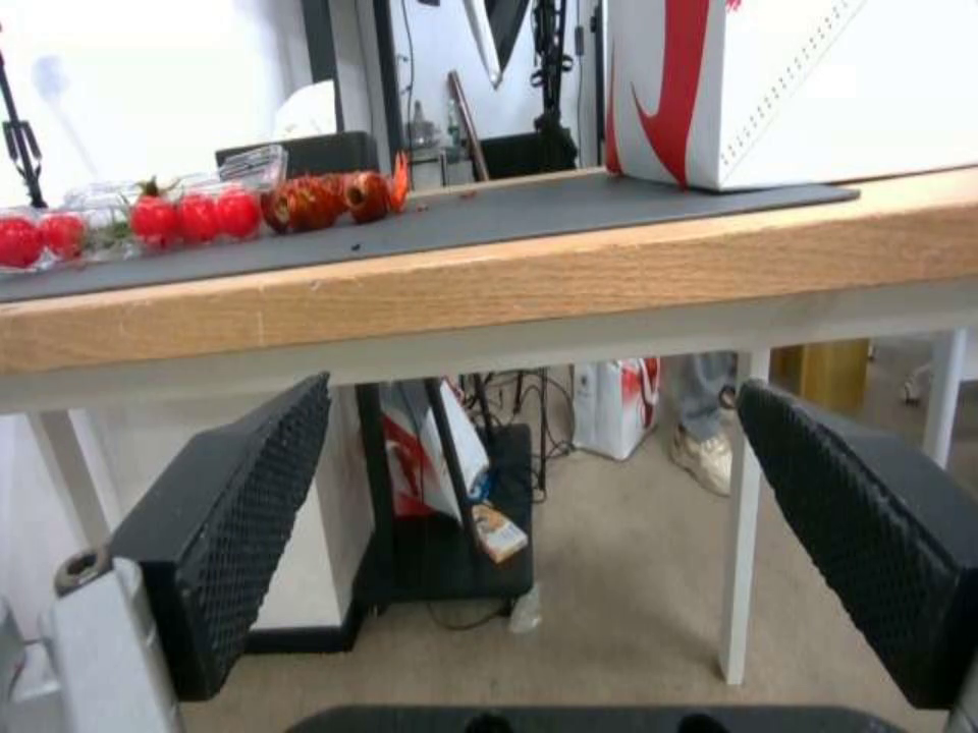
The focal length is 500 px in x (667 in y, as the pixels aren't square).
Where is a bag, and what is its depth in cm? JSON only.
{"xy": [616, 393], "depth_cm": 160.1}
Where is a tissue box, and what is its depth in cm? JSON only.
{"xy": [735, 93], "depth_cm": 25.0}
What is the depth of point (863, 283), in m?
0.189
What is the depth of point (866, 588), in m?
0.082
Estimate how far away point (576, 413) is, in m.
1.719
